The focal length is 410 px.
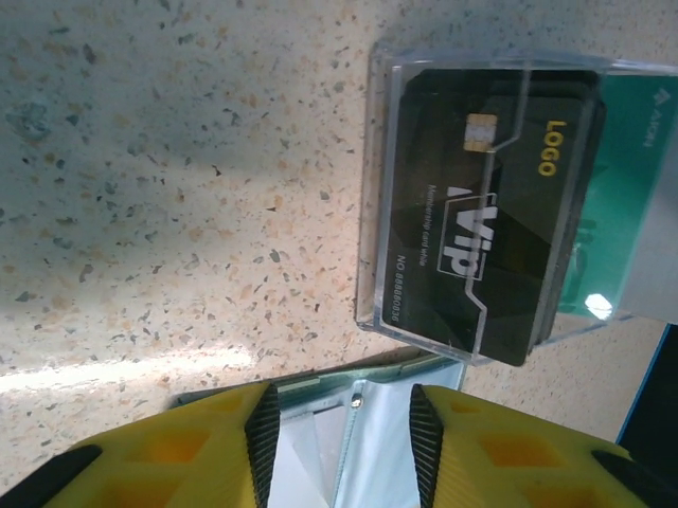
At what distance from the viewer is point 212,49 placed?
4.16 inches

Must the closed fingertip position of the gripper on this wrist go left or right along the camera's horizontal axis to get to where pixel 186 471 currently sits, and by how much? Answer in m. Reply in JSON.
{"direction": "left", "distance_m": 0.022}

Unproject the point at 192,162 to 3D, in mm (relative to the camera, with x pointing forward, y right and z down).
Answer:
(112, -40, -25)

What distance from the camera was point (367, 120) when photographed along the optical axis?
0.142m

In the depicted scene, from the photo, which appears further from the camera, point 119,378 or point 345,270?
point 345,270

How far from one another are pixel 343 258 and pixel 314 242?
1.6cm

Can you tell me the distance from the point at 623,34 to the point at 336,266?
0.215 metres

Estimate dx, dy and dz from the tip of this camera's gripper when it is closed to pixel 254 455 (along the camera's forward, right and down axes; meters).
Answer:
(-0.020, -0.016, 0.002)

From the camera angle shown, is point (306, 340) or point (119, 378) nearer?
point (119, 378)

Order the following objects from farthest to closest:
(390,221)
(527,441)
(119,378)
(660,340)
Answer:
(660,340), (390,221), (119,378), (527,441)

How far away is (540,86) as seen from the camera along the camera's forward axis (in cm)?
11.6

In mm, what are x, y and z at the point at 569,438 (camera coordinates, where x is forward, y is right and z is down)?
(65, 37, 29)

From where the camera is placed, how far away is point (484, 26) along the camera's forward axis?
16.1cm

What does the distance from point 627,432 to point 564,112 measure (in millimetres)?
679

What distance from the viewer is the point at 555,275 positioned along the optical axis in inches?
5.18

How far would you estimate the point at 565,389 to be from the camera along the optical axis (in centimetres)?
35.7

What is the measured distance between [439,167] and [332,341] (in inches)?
3.09

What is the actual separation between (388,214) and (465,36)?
75 mm

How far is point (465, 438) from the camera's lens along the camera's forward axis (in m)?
0.065

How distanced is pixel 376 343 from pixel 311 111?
0.103 metres

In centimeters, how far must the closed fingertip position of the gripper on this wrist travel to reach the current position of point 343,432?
9.1

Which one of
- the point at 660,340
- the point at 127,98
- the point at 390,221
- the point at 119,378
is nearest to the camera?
the point at 127,98

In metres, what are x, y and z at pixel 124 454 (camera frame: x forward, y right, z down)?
(0.061, -0.032, 0.030)

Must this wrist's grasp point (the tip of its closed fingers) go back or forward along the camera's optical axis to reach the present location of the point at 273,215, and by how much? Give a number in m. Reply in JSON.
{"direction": "forward", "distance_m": 0.039}

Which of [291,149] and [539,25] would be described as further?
[539,25]

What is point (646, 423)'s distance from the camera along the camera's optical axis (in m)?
0.585

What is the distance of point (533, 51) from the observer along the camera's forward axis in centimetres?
17.9
